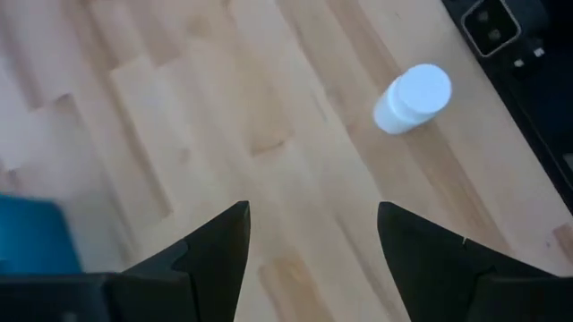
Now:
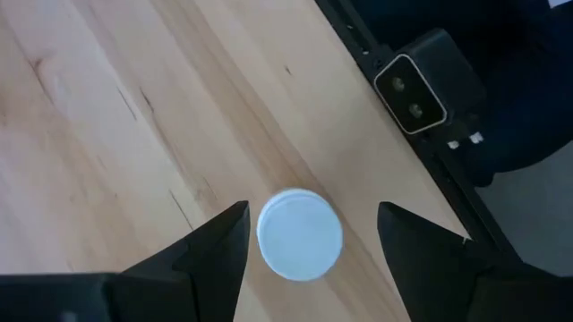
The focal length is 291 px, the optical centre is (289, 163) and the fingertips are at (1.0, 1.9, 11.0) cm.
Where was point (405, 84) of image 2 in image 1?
[488, 15]
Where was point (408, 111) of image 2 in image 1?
[488, 37]
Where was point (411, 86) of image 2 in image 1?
[494, 15]
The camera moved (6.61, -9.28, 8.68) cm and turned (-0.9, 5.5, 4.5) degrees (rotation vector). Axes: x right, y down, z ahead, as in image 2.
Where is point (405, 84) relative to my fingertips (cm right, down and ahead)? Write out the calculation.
Same point in image 1: (488, 15)
Lens distortion: small
With the camera's turn undone = (488, 15) rotated by (0.9, -5.5, -4.5) degrees = (439, 4)
Disparity in y = 4 − 84 = -80 px
Pixels from centre = 4 − 163 = -159 px
Depth = (focal length × move down − pixels from centre × move ahead) ÷ disparity = (291 × (-9.28) − (-159) × 8.68) ÷ (-80) = (-2700.48 − (-1380.12)) ÷ (-80) = -1320.36 ÷ (-80) = 16.5 cm
Right of the camera = (x − centre x) × depth ÷ focal length = (405 − 289) × 16.5 ÷ 291 = 6.6 cm
Down from the camera = (y − centre y) × depth ÷ focal length = (84 − 163) × 16.5 ÷ 291 = -4.5 cm
Offset = (right, down, depth) − fingertips = (6.6, -4.5, 16.5) − (1.0, 1.9, 11.0) = (5.6, -6.4, 5.5) cm
Between the fingers? no
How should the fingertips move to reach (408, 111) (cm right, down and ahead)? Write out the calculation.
Same point in image 1: (488, 37)
Lens distortion: small
With the camera's turn undone = (488, 37) rotated by (0.9, -5.5, -4.5) degrees = (441, 25)
Disparity in y = 25 − 111 = -86 px
Pixels from centre = 25 − 163 = -138 px
Depth = (focal length × move down − pixels from centre × move ahead) ÷ disparity = (291 × (-9.28) − (-138) × 8.68) ÷ (-86) = (-2700.48 − (-1197.84)) ÷ (-86) = -1502.64 ÷ (-86) = 17.5 cm
Right of the camera = (x − centre x) × depth ÷ focal length = (408 − 289) × 17.5 ÷ 291 = 7.2 cm
Down from the camera = (y − centre y) × depth ÷ focal length = (111 − 163) × 17.5 ÷ 291 = -3.1 cm
Offset = (right, down, depth) − fingertips = (7.2, -3.1, 17.5) − (1.0, 1.9, 11.0) = (6.2, -5.0, 6.5) cm
Between the fingers? no
